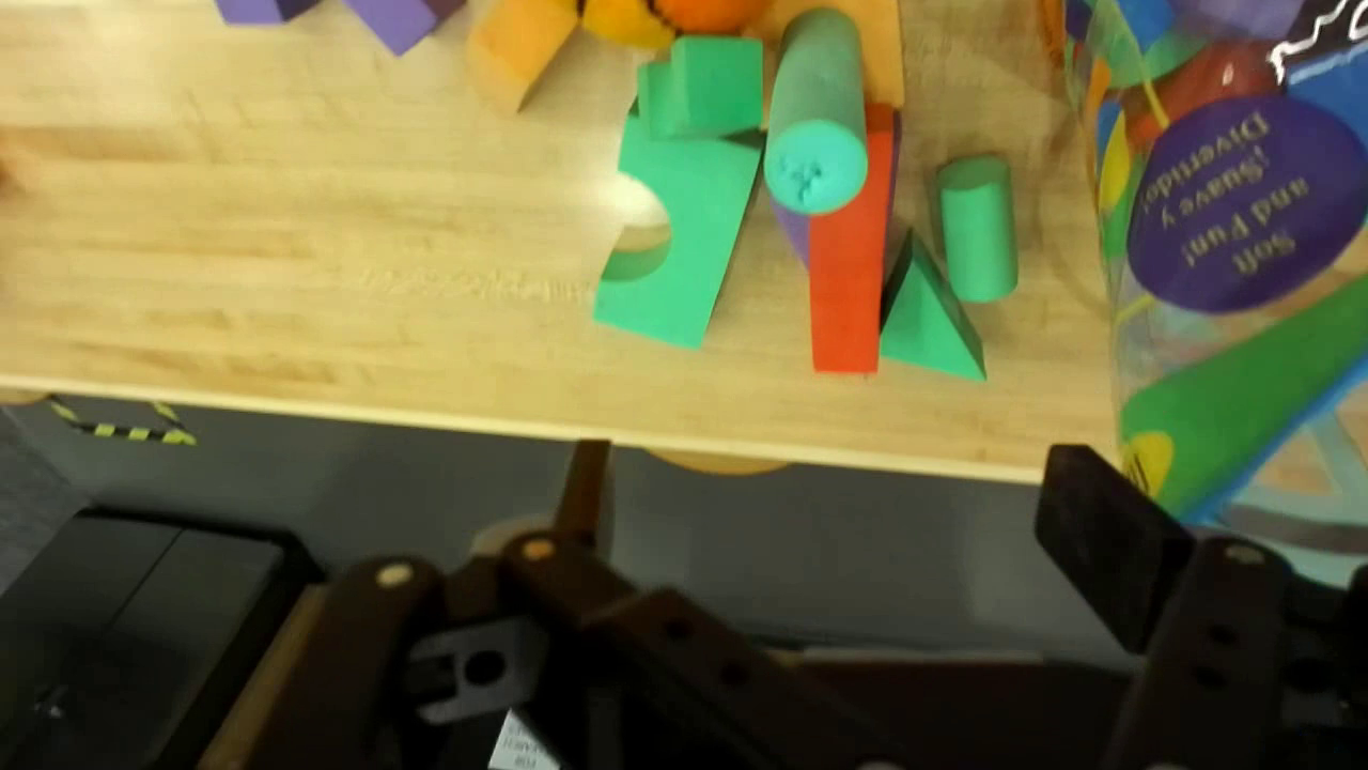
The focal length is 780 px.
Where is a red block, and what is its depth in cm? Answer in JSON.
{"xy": [852, 228], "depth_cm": 38.5}
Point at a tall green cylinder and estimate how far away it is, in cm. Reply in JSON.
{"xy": [976, 215], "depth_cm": 40.8}
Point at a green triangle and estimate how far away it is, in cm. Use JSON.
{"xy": [928, 338], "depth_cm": 46.7}
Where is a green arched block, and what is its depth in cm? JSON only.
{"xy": [663, 281], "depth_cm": 47.9}
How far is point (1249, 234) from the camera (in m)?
0.19
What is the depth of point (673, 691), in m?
0.08
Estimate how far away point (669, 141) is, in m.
0.41
